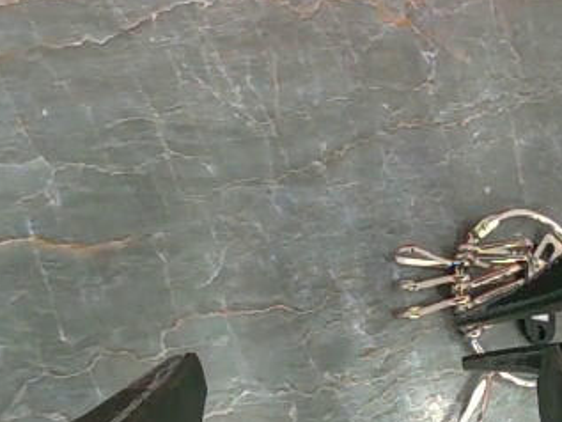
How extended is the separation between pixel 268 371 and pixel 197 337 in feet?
0.097

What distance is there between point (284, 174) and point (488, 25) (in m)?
0.148

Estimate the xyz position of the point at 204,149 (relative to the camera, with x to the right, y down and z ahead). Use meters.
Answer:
(-0.028, -0.023, 0.302)

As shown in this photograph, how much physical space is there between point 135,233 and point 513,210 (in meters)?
0.175

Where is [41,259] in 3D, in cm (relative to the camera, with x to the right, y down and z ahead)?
(-7.8, 1.7, 26.6)

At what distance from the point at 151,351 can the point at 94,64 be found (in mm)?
106

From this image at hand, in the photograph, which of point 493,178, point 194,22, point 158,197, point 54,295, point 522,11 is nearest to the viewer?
point 54,295

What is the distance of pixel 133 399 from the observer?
118mm

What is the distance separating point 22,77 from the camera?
281 mm

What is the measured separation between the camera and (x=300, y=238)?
0.307m

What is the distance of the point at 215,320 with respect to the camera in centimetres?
28.3

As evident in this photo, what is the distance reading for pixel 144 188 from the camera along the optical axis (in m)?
0.287

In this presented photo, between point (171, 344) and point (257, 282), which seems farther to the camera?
point (257, 282)

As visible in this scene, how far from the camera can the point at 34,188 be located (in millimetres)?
272

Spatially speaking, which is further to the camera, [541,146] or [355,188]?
[541,146]

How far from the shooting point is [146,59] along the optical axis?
302 mm

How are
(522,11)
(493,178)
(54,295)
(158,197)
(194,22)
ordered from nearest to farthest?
1. (54,295)
2. (158,197)
3. (194,22)
4. (493,178)
5. (522,11)

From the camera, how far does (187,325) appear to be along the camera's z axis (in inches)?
10.96

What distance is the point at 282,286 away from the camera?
0.977 ft

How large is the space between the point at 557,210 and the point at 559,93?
2.59 inches

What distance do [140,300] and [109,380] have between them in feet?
0.097

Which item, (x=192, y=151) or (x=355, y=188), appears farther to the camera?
(x=355, y=188)

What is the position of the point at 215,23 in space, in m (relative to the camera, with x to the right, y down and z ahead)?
(-0.025, -0.074, 0.319)
